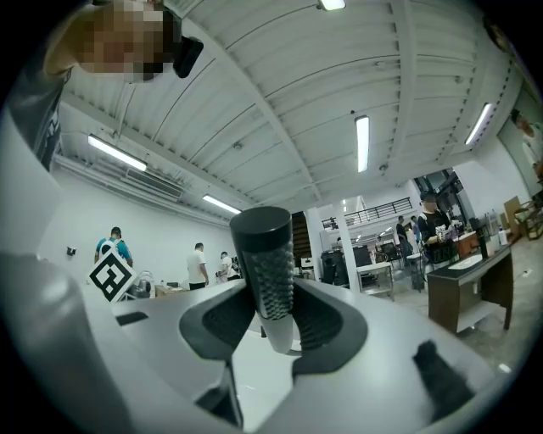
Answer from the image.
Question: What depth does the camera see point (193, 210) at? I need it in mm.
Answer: 3187 mm

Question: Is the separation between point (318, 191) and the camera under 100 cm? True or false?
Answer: false

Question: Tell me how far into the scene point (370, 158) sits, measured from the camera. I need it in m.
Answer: 2.235 m

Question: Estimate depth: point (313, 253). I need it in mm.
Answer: 3501 mm

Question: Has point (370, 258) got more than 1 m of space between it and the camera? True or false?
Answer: true

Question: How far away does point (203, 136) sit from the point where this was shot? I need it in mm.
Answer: 1638 mm

